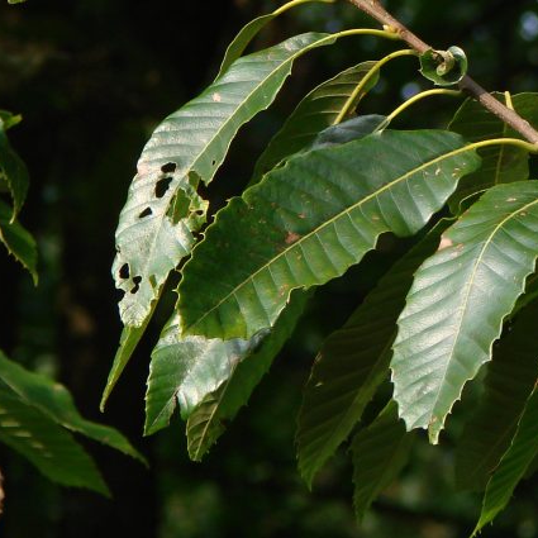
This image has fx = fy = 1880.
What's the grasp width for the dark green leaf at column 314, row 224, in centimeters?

5.7

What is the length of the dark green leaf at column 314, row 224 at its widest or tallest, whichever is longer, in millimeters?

155

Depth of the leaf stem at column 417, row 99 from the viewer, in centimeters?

96.6

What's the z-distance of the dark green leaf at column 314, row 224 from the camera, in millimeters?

891

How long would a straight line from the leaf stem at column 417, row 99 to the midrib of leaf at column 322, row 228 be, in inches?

4.3

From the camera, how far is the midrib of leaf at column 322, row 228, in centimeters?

89.2

